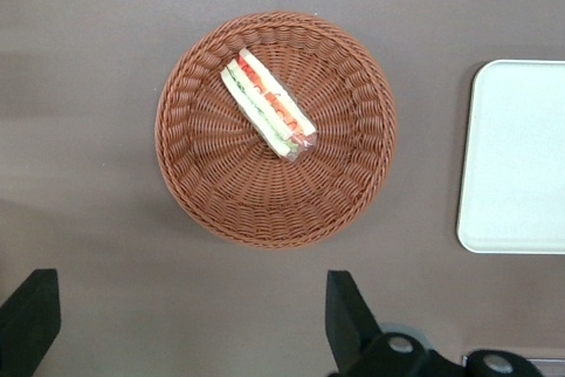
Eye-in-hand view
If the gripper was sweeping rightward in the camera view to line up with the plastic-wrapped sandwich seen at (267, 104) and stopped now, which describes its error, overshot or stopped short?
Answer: stopped short
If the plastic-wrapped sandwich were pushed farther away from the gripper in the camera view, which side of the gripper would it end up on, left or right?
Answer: right
